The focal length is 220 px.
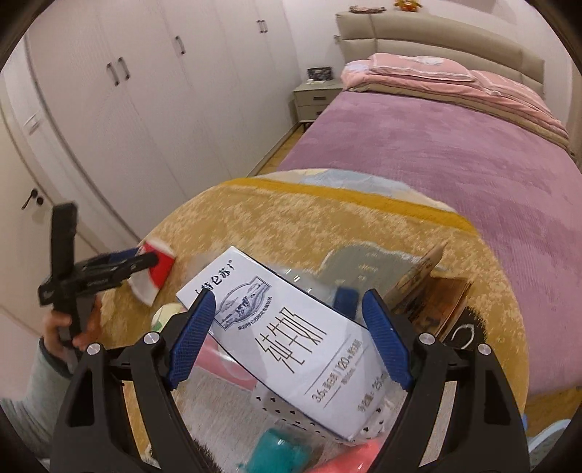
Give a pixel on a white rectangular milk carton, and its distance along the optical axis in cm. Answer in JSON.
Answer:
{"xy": [291, 338], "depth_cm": 10.7}

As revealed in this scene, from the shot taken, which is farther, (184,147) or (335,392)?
(184,147)

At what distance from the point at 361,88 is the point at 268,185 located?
3.994 ft

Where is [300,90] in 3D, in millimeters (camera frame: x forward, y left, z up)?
(1699, -85, 1301)

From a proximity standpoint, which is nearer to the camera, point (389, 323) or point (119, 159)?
point (389, 323)

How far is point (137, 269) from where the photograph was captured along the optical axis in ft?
0.705

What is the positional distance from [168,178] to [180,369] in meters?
1.160

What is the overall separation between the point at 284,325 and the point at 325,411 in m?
0.051

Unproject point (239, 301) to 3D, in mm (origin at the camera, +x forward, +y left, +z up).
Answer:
(126, 30, -38)

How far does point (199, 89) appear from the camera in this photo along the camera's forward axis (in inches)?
38.76

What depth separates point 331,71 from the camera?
5.634ft

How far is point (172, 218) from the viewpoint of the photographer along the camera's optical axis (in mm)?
340

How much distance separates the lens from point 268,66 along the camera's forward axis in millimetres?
1420

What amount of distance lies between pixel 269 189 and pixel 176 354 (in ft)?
0.886

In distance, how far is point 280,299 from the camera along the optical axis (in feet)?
0.407

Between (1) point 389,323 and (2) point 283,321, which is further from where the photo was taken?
(2) point 283,321

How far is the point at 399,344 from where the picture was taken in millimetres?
72

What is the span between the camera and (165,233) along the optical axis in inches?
12.68
